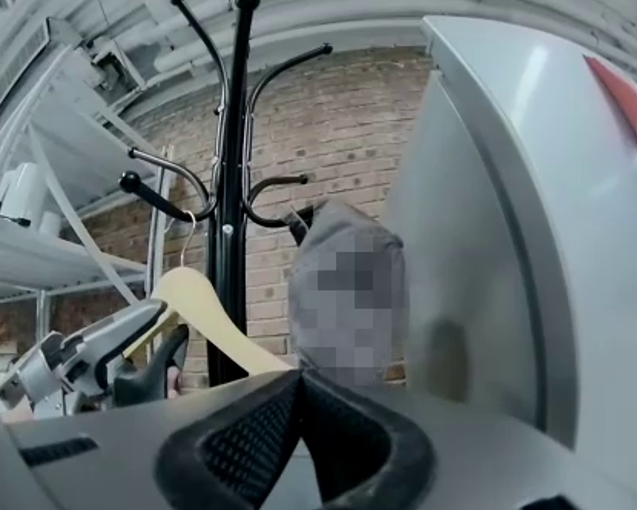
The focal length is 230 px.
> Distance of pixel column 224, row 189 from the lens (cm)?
Its depth is about 27.3 cm.
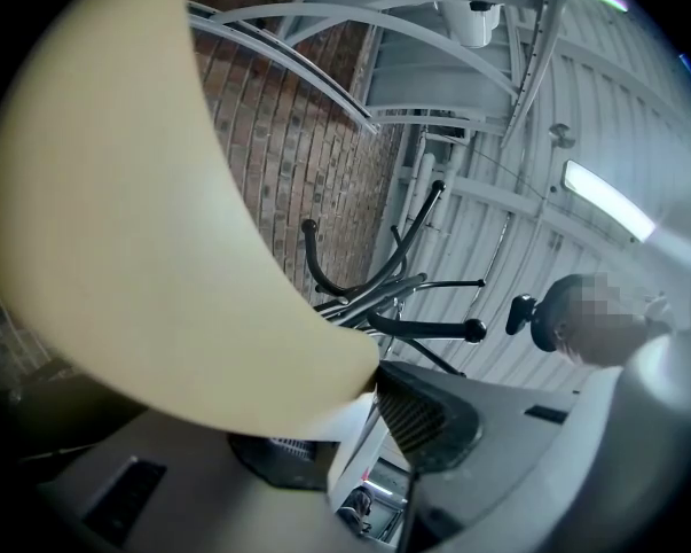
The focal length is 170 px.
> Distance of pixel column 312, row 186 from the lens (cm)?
Its depth is about 67.2 cm.
